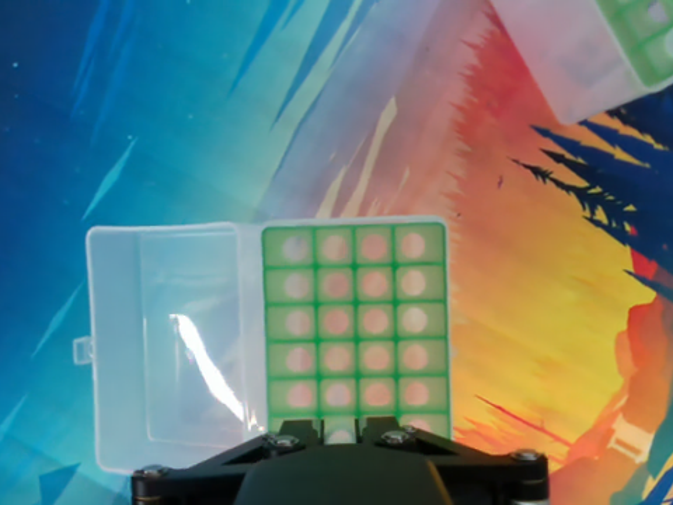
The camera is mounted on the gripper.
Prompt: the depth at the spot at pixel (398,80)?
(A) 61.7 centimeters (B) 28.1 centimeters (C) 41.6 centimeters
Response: (C) 41.6 centimeters

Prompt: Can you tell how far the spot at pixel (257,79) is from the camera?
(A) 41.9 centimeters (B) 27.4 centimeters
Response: (A) 41.9 centimeters

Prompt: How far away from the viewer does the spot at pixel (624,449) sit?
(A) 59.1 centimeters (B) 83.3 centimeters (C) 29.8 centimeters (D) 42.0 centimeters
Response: (D) 42.0 centimeters

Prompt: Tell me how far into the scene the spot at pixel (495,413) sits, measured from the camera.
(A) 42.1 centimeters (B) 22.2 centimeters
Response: (A) 42.1 centimeters

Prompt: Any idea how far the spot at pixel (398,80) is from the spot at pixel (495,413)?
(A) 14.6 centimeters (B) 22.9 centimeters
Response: (B) 22.9 centimeters

